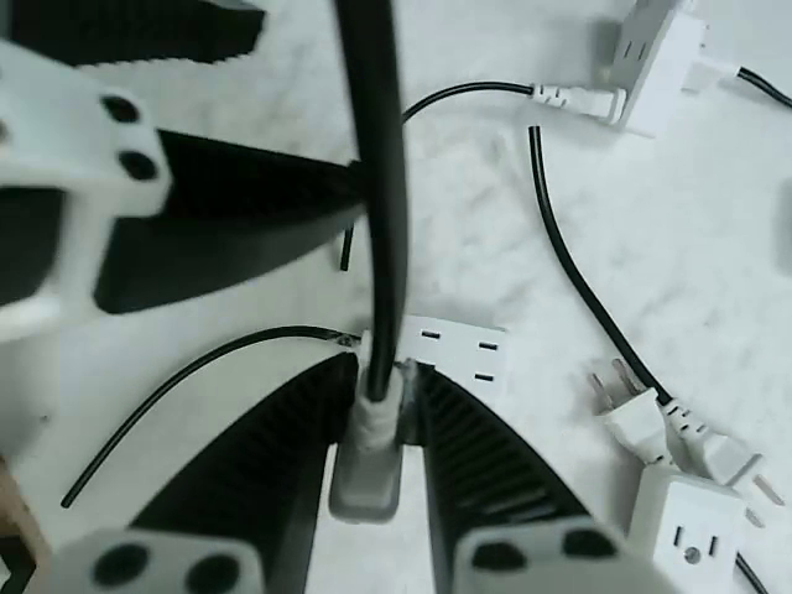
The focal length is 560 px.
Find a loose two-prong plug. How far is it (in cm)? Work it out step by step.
Pixel: (637, 426)
Edge pixels: (617, 360), (642, 461)
Size in the image = sqrt((642 - 617)**2 + (461 - 360)**2) = 104 px
True size ~ 3.9 cm
Depth = focal length * true size / size in the image = 560 * 3.9 / 104 = 21.0 cm
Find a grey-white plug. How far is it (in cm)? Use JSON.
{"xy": [365, 452], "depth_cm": 12.2}
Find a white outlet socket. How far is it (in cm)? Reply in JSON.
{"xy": [452, 352], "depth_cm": 22.0}
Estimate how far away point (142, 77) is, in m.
0.253
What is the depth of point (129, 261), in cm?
8.7
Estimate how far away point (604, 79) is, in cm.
27.0
